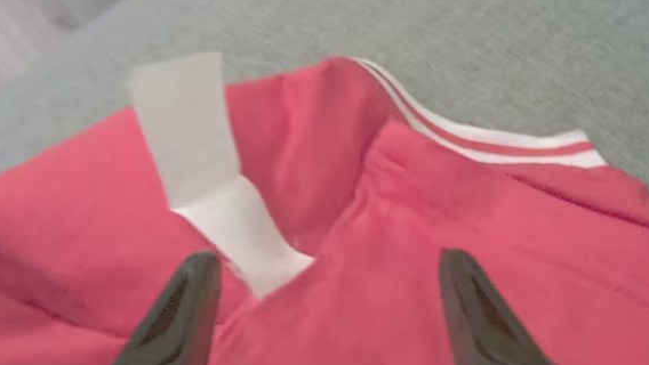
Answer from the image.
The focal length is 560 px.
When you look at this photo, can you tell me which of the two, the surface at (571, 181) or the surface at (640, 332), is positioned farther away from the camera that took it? The farther one is the surface at (571, 181).
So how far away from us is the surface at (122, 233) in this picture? That's 144 mm.
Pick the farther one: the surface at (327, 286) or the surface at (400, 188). Looks like the surface at (400, 188).
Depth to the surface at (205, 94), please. Maybe 139 mm.
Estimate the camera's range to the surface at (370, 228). That's 158 mm.
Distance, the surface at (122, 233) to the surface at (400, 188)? Roughly 76 mm.
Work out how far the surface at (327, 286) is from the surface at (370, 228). Straight line: 28 mm.
